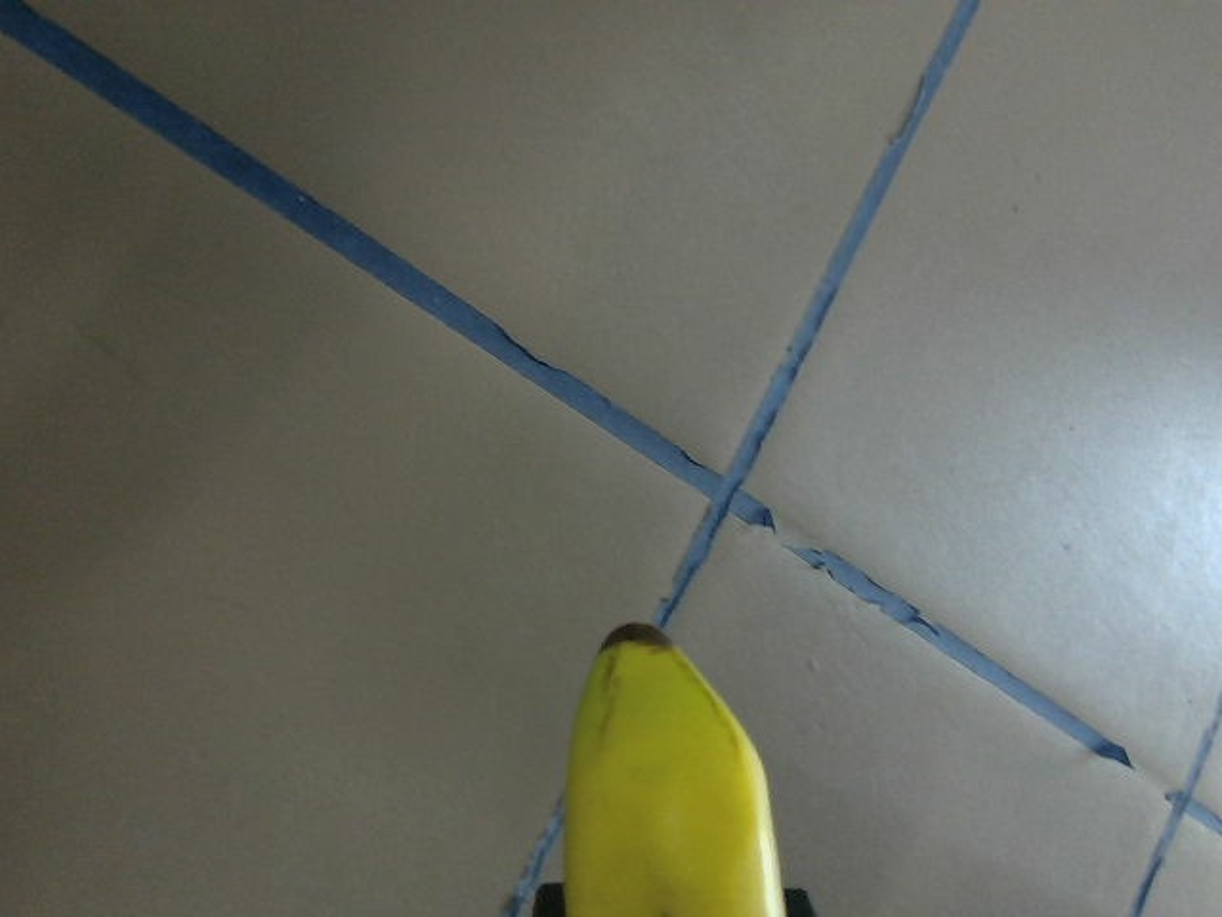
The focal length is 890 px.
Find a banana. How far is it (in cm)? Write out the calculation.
Pixel: (669, 835)
Opposite edges: (569, 769), (762, 769)
Size in pixels = 762 - 569 = 193 px
True size: about 3.0 cm
Distance from the camera = focal length * true size / size in pixels = 890 * 3.0 / 193 = 13.8 cm
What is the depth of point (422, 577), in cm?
30.1
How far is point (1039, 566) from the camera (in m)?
0.447
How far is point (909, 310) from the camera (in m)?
0.386
